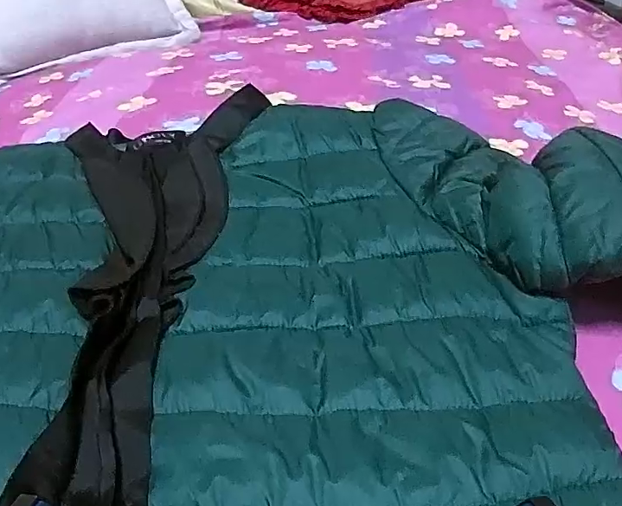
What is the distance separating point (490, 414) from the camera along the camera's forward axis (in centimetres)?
20.8

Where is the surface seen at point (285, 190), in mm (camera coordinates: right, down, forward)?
(-16, -41, 347)

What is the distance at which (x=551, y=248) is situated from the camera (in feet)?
0.814

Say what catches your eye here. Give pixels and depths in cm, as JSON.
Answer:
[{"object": "jacket", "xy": [357, 297], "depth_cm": 26.9}]

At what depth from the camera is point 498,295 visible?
262mm

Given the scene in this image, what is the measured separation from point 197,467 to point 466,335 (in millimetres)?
137

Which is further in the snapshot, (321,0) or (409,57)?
(321,0)

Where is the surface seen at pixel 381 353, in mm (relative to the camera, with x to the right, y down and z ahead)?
(32, 45, 236)

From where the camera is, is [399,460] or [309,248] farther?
[309,248]

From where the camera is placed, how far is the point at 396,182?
34.3cm

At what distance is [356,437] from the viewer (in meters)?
0.200

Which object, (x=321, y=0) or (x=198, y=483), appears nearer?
(x=198, y=483)

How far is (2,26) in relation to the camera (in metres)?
0.682

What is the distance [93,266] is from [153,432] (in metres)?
0.134

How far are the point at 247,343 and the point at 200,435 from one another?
0.053m

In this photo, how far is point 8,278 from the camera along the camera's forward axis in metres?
0.280

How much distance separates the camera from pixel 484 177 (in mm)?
323

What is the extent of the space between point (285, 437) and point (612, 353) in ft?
0.636
